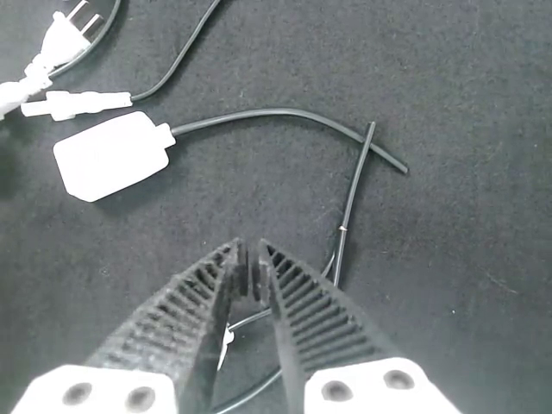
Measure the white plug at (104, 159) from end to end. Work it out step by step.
Actual size ~ 5.6 cm
Edges: (62, 177), (170, 131)
Size in the image = sqrt((170 - 62)**2 + (177 - 131)**2) = 117 px
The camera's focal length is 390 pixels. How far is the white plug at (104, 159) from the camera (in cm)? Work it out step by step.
Distance from the camera = focal length * actual size / size in the image = 390 * 5.6 / 117 = 18.7 cm
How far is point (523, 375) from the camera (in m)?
0.177
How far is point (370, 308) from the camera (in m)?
0.187
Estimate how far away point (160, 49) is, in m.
0.216
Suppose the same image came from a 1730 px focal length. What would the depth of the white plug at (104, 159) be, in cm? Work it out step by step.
Distance from the camera = focal length * actual size / size in the image = 1730 * 5.6 / 117 = 82.8 cm
